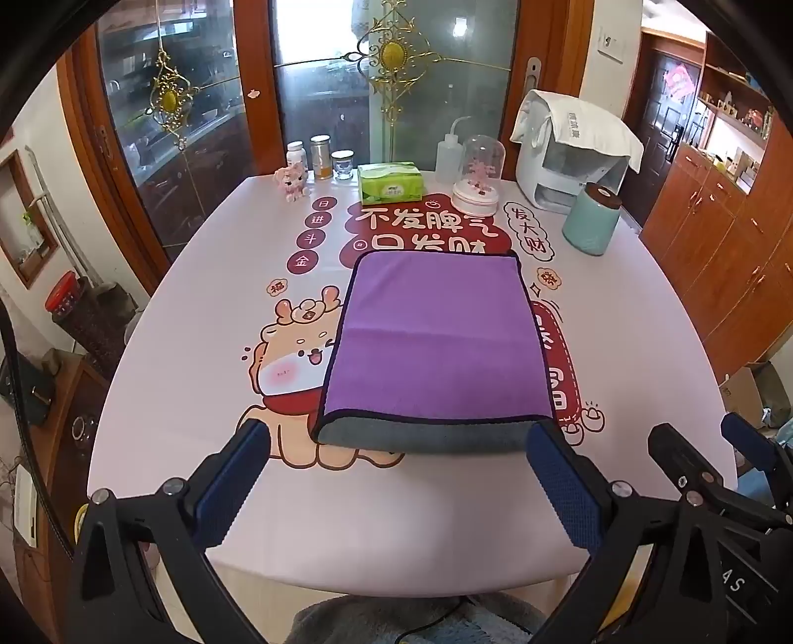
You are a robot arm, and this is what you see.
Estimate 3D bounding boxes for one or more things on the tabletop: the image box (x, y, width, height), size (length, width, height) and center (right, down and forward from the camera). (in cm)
1. purple towel: [313, 251, 240, 202], [33.1, 28.6, 2.2], [6.5, 1.0, 41.0] cm

